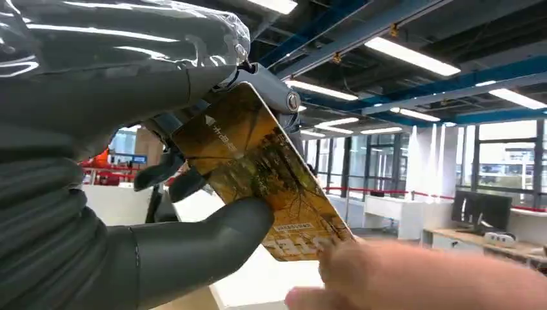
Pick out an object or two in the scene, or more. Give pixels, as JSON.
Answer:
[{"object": "golden card", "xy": [260, 171]}]

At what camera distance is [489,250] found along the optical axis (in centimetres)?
177.6
